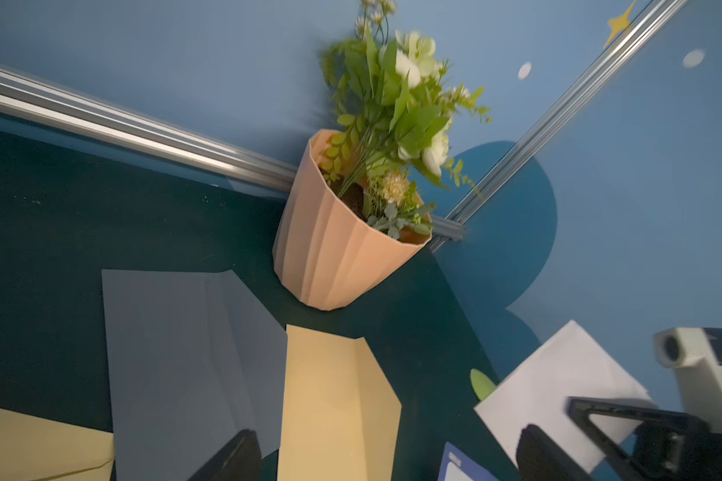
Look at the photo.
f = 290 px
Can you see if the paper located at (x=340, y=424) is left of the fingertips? Yes
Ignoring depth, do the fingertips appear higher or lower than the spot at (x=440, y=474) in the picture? Higher
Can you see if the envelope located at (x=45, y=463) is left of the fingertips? Yes
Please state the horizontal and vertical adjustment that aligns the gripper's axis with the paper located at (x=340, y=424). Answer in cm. left: 5.8 / down: 23.4
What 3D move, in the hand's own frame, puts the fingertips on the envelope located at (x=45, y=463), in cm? left: 24.5 / down: 12.2 / forward: 6.2
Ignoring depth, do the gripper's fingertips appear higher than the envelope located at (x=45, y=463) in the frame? Yes
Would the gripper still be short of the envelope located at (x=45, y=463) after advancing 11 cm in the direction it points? No
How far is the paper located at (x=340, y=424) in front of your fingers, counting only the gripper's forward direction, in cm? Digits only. 17.0
